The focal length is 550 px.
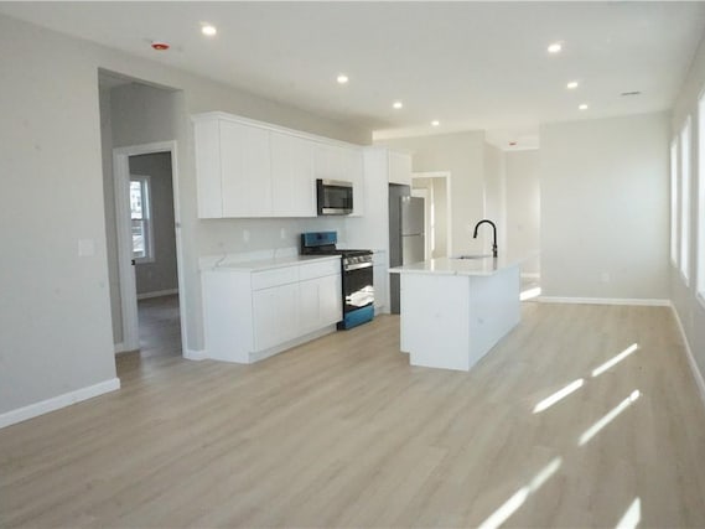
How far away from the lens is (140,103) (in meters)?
5.26

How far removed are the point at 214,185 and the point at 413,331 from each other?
2.18 meters

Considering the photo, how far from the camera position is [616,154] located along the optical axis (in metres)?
7.43

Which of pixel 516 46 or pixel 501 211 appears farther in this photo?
pixel 501 211

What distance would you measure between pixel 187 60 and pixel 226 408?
2817 millimetres

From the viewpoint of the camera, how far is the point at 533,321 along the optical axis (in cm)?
649

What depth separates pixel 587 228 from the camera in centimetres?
767

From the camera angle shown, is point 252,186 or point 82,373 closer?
point 82,373

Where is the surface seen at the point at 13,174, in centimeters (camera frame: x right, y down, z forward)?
(-220, -59, 361)

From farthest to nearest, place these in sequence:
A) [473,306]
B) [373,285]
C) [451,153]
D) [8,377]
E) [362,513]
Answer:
1. [451,153]
2. [373,285]
3. [473,306]
4. [8,377]
5. [362,513]

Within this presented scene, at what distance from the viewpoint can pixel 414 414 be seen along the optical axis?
140 inches

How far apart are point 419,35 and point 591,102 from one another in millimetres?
3390

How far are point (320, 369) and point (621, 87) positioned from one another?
427 cm

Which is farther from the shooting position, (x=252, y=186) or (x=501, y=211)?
(x=501, y=211)

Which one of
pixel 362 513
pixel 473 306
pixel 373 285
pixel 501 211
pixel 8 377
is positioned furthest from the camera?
pixel 501 211

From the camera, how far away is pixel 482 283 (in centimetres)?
486

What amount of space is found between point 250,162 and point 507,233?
23.3 ft

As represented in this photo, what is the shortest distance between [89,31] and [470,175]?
568 centimetres

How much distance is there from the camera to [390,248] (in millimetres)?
7179

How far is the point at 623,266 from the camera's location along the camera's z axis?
24.6ft

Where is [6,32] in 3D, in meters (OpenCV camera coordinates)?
(-2.21, -1.48, 3.56)

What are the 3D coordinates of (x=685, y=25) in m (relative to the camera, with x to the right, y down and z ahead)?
(2.37, -1.70, 3.81)

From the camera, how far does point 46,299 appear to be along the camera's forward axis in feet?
12.5
